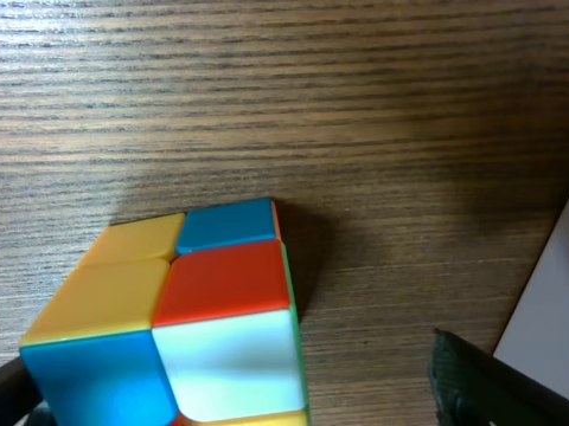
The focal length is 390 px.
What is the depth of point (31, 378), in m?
0.073
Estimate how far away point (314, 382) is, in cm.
14.0
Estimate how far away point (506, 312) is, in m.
0.129
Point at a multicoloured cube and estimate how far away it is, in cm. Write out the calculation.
Pixel: (160, 347)
Edge pixels: (21, 349), (294, 310)
Span in the image = sqrt((294 - 21)**2 + (349 - 310)**2) = 276 px
True span ~ 4.9 cm
Depth = focal length * true span / span in the image = 390 * 4.9 / 276 = 6.9 cm
